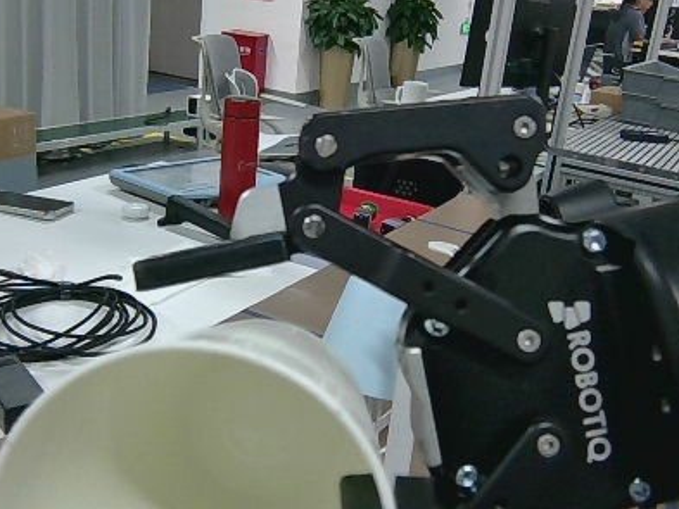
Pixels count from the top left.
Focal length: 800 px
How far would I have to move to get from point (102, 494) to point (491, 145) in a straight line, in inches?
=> 4.8 inches
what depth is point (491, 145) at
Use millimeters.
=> 193 millimeters
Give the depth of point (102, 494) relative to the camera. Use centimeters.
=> 18.1 centimeters
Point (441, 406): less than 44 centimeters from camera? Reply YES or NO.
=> YES
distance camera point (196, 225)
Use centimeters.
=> 136.1 centimeters
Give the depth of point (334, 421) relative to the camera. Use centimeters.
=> 20.8 centimeters
